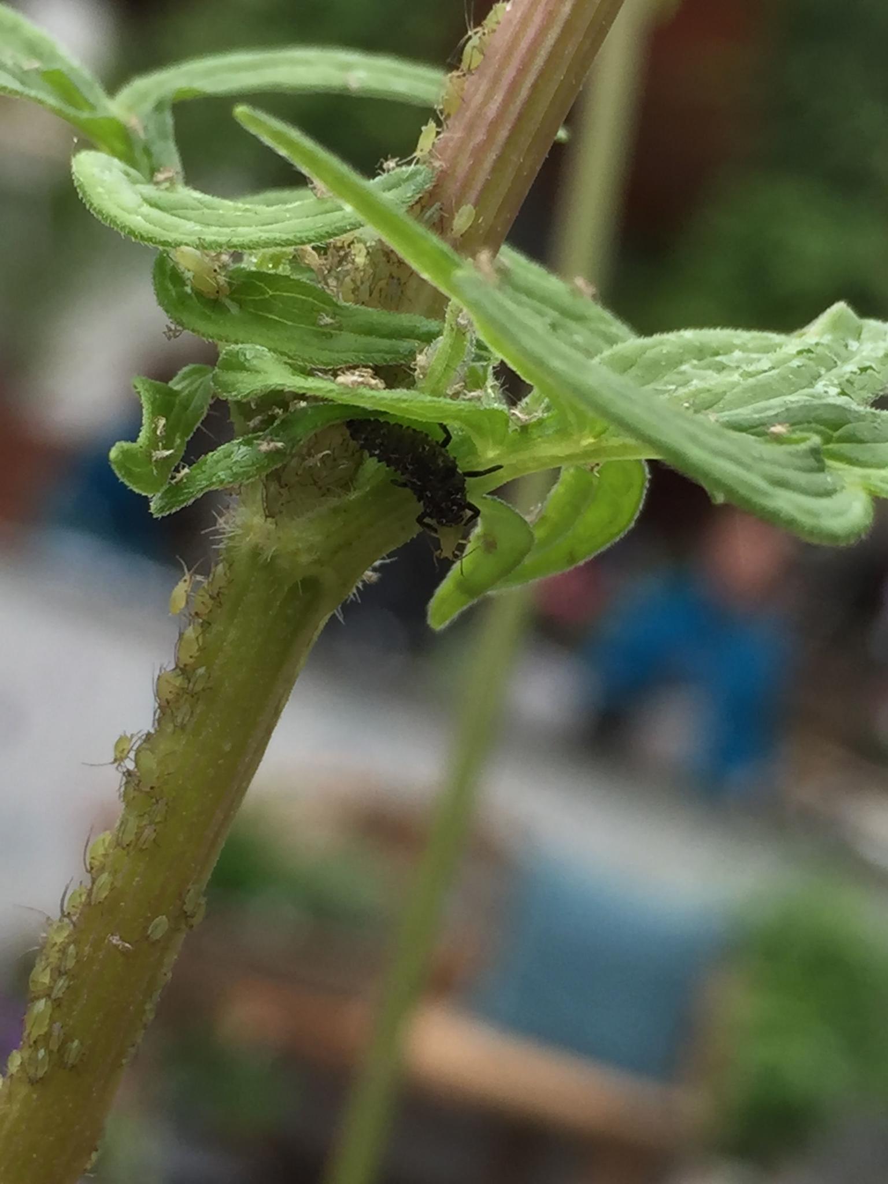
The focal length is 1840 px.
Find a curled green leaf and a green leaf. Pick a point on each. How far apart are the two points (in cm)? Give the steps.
Curled green leaf: pixel (222, 215), depth: about 8.9 cm
Green leaf: pixel (677, 428), depth: about 7.7 cm
Gap in the image plane: about 2.3 cm
Depth gap = 8.9 - 7.7 = 1.2 cm
Straight-line distance = sqrt(gap in the image plane^2 + depth gap^2) = sqrt(2.3^2 + 1.2^2) = 2.6 cm
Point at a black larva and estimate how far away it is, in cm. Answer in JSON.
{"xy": [422, 470], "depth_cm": 9.2}
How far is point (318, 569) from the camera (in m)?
0.091
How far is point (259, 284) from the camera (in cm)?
9.1
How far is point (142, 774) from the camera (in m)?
0.090
